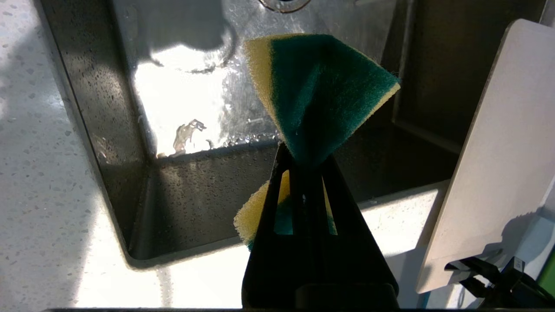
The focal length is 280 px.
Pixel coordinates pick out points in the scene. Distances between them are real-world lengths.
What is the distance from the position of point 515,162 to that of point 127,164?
51.2cm

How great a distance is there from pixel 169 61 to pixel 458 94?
450mm

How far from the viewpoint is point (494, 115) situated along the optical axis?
332 millimetres

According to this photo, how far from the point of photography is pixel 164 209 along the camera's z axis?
0.351 m

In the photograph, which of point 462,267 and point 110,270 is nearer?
point 110,270

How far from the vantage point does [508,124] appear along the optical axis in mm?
347

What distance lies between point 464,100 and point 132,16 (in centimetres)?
50.0

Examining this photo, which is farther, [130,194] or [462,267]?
[462,267]

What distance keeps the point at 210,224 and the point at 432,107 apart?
428mm

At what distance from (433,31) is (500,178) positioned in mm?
263

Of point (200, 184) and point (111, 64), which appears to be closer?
point (111, 64)

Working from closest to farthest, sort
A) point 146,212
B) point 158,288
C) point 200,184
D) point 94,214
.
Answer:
point 94,214
point 158,288
point 146,212
point 200,184

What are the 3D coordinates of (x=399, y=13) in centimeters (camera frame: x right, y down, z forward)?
(22.5, -26.6, 49.8)

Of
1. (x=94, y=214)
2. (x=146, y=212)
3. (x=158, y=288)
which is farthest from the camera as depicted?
(x=146, y=212)

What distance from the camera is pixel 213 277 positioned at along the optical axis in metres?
0.301

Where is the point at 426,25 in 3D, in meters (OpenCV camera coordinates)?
(0.264, -0.237, 0.482)

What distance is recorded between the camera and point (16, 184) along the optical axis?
203 millimetres

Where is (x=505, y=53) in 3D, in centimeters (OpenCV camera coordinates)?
(24.9, -11.7, 29.7)

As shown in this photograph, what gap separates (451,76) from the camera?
0.453 m

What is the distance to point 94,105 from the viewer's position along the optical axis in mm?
243

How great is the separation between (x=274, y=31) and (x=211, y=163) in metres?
0.230

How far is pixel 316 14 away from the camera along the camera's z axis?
45.0 centimetres

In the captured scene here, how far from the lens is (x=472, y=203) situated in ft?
1.291
